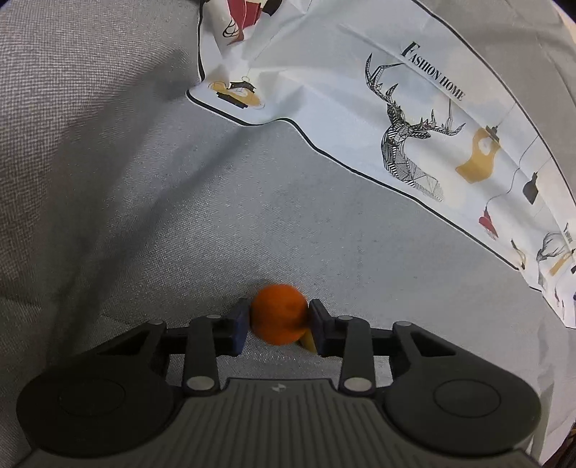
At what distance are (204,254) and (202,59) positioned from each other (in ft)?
0.523

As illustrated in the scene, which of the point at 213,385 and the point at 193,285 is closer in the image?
the point at 213,385

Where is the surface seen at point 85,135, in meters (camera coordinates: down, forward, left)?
(-0.043, 0.081, 0.079)

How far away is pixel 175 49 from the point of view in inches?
4.68

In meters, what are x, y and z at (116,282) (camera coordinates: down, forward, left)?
(0.026, 0.143, 0.102)

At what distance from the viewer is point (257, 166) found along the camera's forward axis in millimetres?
214

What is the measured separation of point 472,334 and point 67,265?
41.2 cm

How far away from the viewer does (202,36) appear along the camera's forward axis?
15.5 centimetres

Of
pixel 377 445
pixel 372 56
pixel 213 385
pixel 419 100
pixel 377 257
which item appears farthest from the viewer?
pixel 419 100

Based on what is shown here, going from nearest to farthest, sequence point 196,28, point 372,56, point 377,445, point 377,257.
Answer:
1. point 377,445
2. point 196,28
3. point 377,257
4. point 372,56

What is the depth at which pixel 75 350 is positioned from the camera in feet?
0.371

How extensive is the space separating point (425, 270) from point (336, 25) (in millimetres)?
317

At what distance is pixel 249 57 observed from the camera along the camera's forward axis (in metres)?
0.291

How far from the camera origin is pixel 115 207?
0.529ft

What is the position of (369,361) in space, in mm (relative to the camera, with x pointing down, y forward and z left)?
(35, 71, -26)

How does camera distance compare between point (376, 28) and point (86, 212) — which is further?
point (376, 28)

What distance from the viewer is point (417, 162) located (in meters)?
0.351

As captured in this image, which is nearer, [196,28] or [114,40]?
[114,40]

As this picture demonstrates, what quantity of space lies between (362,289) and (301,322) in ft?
0.289

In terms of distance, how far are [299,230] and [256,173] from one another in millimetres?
58

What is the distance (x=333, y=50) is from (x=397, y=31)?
0.093 m

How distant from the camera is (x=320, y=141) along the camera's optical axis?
0.270 m

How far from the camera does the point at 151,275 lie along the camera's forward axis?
0.507 feet
